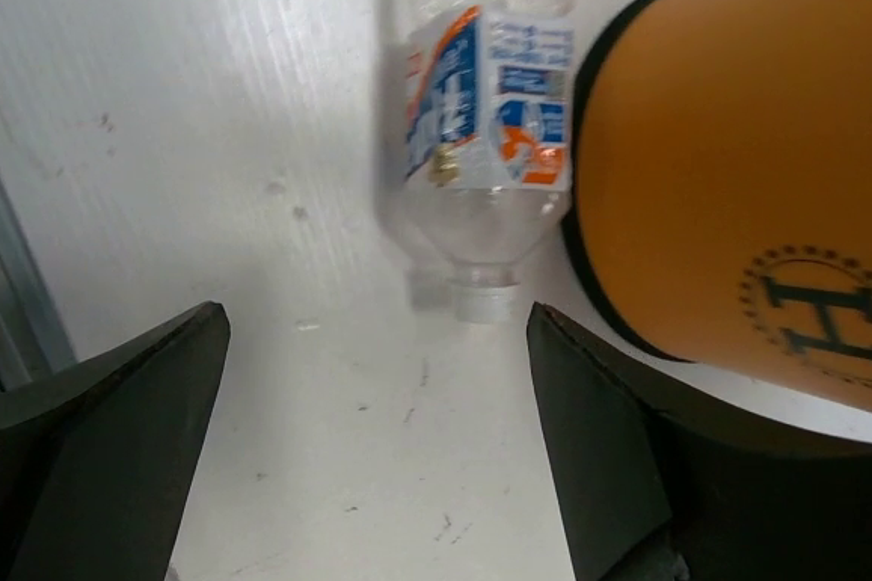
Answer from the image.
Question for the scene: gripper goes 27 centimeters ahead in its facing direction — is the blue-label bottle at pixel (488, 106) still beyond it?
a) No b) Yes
a) No

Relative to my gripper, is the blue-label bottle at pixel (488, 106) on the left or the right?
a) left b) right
b) right

